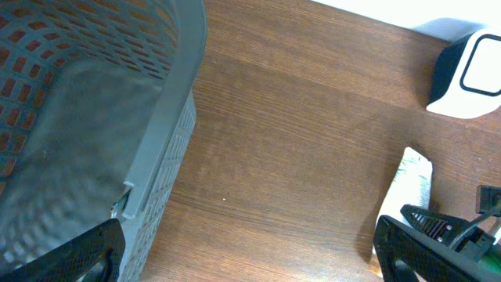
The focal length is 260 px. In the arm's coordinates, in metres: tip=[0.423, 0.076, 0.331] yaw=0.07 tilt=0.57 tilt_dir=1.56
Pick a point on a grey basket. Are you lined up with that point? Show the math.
Grey basket: at (102, 56)
Spot straight below the gripper: (241, 183)
Offset right in the image ~ -0.221 m
Offset up in the image ~ 0.199 m
Image right, in the arm's axes = (cos(yaw), sin(yaw)) = (cos(0.07), sin(0.07)) = (0.998, 0.070)
Image up, in the arm's axes = (-sin(yaw), cos(yaw)) = (-0.070, 0.998)
Move = offset right * image right + offset up * image up = -0.221 * (0.998, 0.070) + 0.199 * (-0.070, 0.998) = (-0.234, 0.183) m
Target = tip + move = (0.423, 0.076) + (-0.234, 0.183) = (0.189, 0.259) m
Length of the move = sqrt((-0.234)**2 + 0.183**2) = 0.297 m
Lined up (within 0.02 m)? 0.297 >= 0.02, so no
